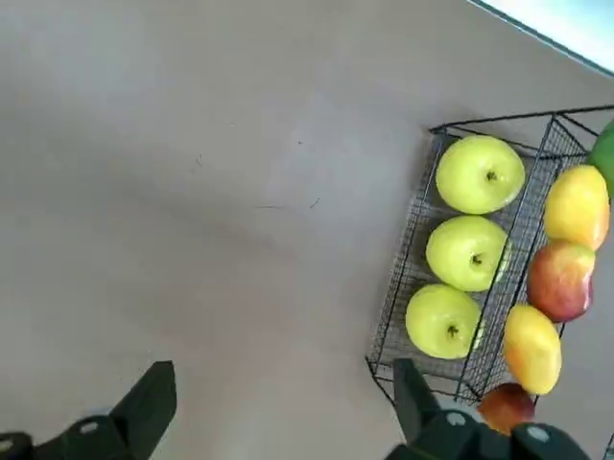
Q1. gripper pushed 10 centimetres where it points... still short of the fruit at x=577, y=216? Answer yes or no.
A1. Yes.

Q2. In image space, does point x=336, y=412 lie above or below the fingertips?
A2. Below.

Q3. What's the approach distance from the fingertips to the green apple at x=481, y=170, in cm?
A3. 35.3 centimetres.

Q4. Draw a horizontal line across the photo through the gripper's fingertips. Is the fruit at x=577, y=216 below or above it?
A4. Above.

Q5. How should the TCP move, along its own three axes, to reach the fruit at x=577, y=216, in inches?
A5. Right: 11.6 inches, up: 1.7 inches and forward: 9.6 inches.

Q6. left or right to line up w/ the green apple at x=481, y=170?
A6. Right.

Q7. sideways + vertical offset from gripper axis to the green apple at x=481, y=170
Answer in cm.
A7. Right: 23.8 centimetres and up: 9.7 centimetres.

